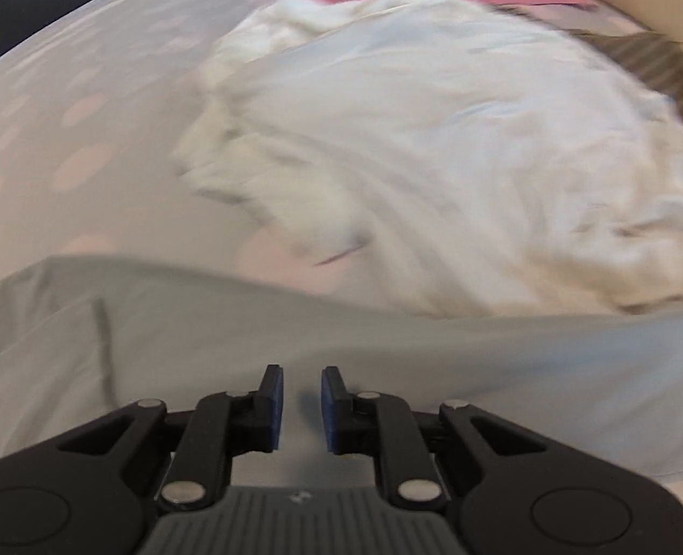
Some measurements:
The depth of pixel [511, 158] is 24 cm.
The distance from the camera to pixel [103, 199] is 33 cm.
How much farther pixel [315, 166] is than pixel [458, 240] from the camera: 6 cm.
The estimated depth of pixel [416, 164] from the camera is 25 cm.
